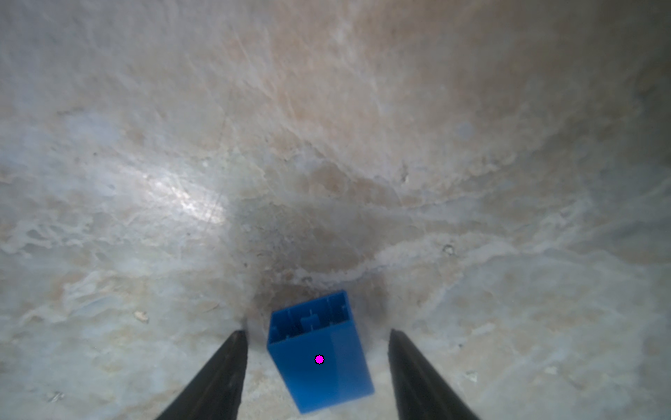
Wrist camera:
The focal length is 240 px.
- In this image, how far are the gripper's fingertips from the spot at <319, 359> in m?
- approximately 0.010 meters
